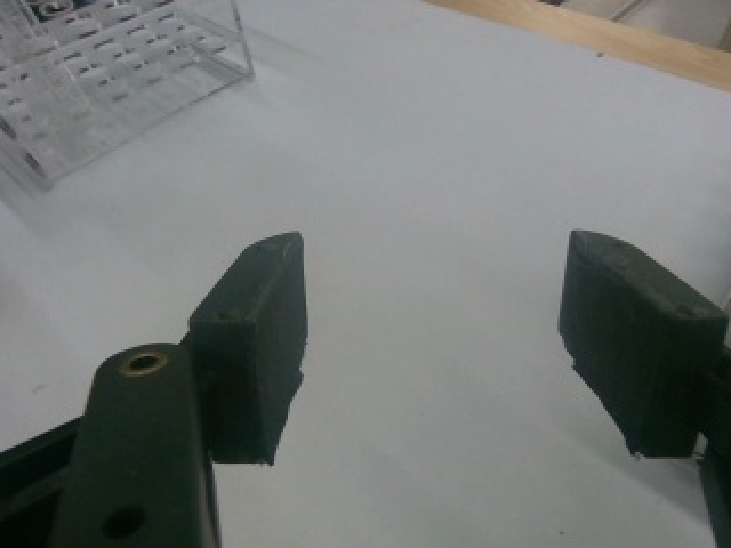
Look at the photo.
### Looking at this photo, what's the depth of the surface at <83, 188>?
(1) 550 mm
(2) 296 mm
2

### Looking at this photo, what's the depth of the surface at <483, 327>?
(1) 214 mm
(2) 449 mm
1

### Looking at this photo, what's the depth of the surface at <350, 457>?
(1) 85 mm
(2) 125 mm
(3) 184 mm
3

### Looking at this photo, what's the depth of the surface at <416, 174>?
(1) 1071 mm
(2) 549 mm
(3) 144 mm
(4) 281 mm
4

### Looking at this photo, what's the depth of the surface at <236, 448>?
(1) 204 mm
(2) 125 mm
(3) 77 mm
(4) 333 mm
3

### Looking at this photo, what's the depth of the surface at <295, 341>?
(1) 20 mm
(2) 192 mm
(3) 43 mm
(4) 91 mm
4

